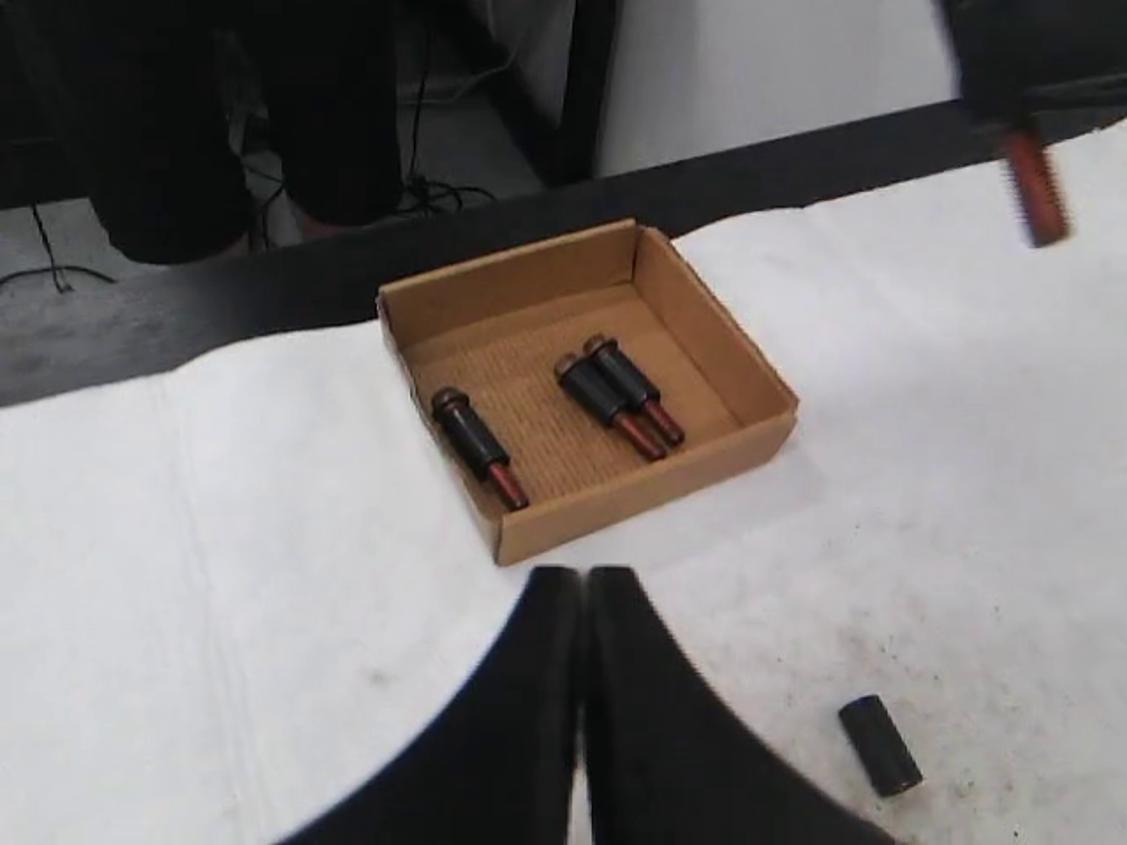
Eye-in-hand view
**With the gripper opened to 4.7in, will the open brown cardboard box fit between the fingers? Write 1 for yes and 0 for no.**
0

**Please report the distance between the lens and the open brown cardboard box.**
15.3in

